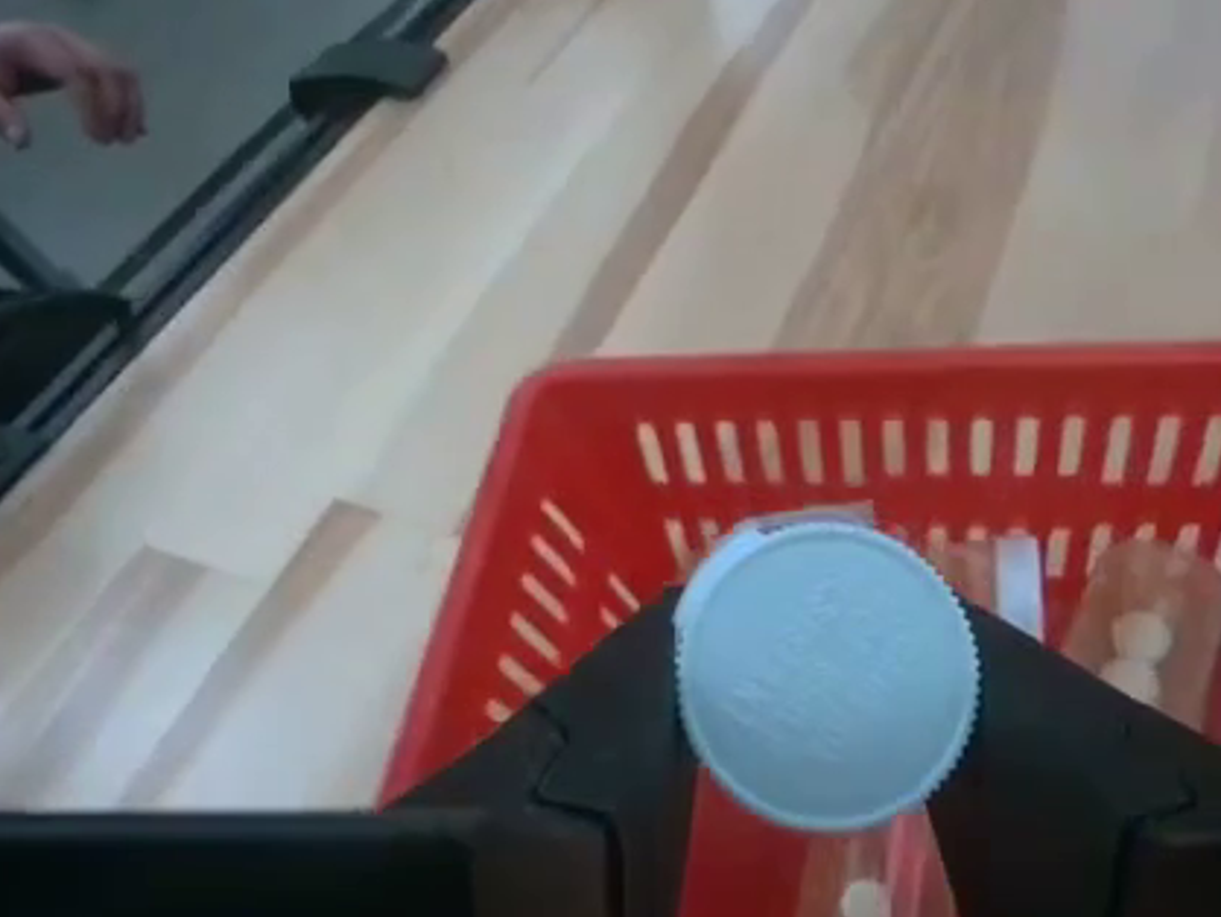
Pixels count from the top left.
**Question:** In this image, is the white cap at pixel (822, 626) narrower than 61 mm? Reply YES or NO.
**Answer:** YES

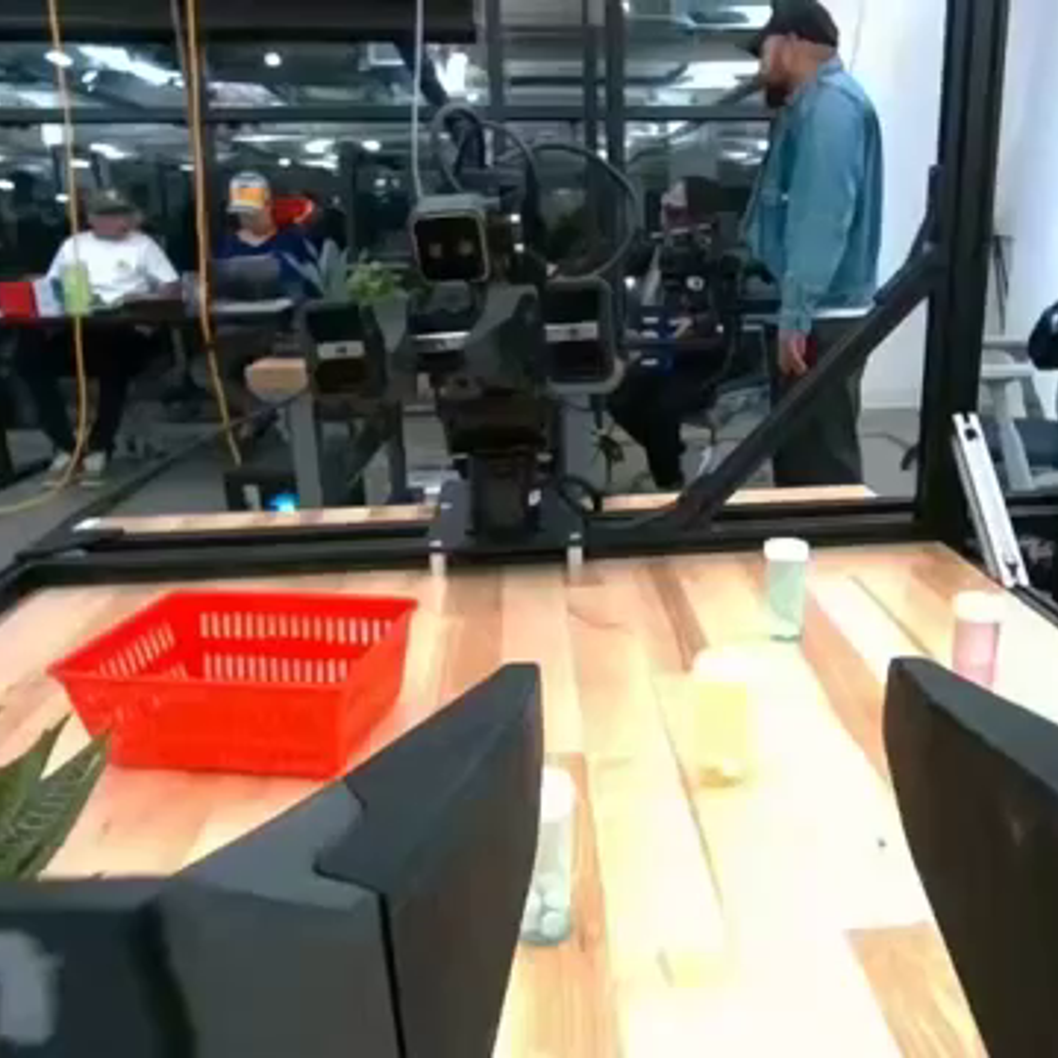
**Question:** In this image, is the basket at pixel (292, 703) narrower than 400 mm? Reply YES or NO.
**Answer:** YES

